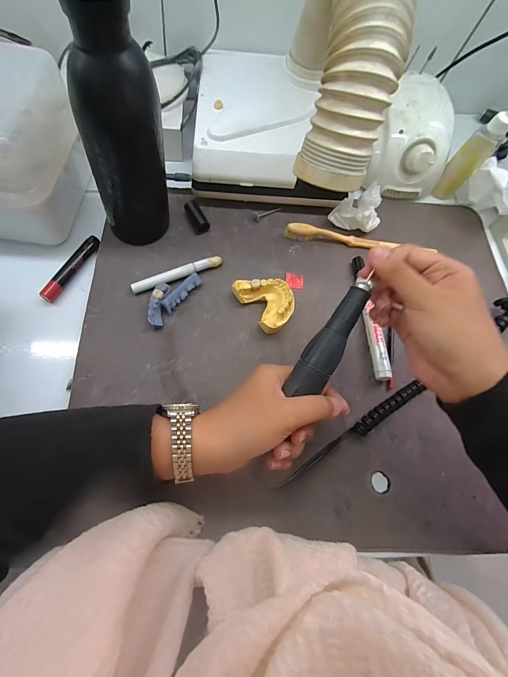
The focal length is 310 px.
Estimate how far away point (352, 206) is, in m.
0.358
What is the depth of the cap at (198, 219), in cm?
38.3
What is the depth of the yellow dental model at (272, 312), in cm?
33.6
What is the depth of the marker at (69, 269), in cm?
34.4
